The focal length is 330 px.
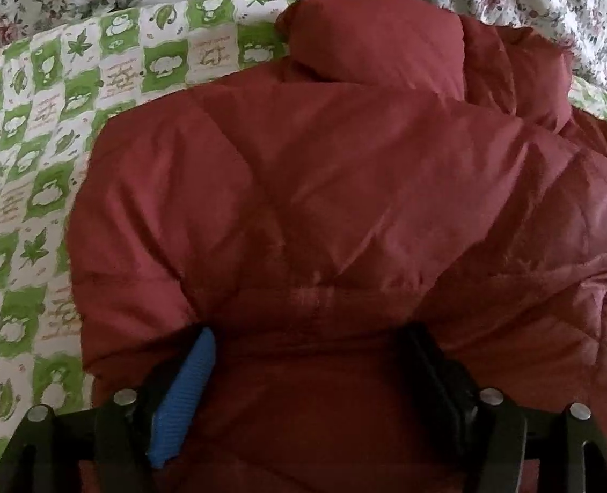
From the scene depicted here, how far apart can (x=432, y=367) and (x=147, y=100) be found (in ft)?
0.830

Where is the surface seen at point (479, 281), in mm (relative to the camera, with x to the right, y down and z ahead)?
(62, 13, 106)

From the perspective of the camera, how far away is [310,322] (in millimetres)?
106

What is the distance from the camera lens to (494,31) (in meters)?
0.199

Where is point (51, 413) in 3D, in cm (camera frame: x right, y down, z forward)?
(-6.9, 4.6, 6.2)

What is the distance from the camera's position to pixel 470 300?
0.106 meters

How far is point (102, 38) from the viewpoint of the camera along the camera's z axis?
0.200 m

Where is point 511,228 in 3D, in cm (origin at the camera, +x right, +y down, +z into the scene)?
(7.9, -0.7, 10.9)

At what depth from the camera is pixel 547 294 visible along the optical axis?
0.104 m

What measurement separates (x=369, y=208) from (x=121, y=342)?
0.095 m

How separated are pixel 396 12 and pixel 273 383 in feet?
0.738

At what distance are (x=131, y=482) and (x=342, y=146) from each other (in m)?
0.117

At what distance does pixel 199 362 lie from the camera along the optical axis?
9.5 cm

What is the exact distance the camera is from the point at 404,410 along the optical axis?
0.088m

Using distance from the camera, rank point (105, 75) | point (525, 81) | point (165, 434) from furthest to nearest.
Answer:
1. point (105, 75)
2. point (525, 81)
3. point (165, 434)

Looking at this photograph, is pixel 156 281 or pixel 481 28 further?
pixel 481 28

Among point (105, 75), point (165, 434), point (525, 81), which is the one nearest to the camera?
point (165, 434)

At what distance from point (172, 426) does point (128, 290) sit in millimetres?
51

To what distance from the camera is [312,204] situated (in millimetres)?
108

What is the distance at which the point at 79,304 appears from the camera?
9.9cm

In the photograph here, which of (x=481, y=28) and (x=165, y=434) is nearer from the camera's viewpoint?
(x=165, y=434)

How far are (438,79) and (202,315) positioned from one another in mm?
197
